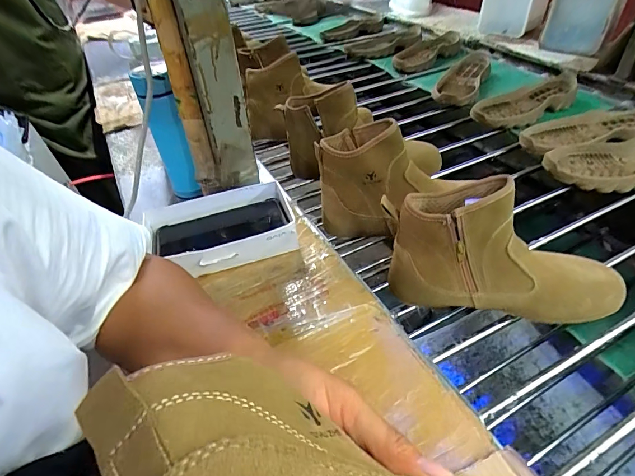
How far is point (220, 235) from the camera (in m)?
0.475
